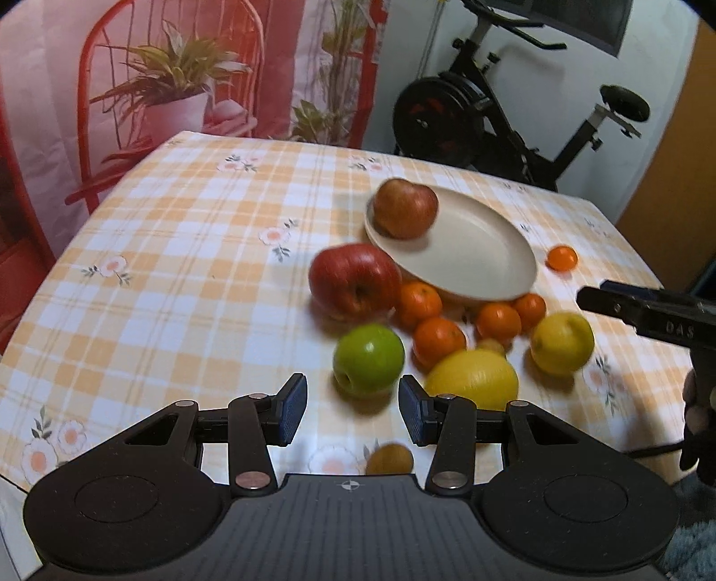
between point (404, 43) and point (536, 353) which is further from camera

Point (404, 43)

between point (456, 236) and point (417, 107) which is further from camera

Point (417, 107)

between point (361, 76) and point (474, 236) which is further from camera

Point (361, 76)

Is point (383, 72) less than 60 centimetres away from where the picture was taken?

Nope

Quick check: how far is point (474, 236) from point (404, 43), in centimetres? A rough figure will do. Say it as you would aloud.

One hundred forty-six centimetres

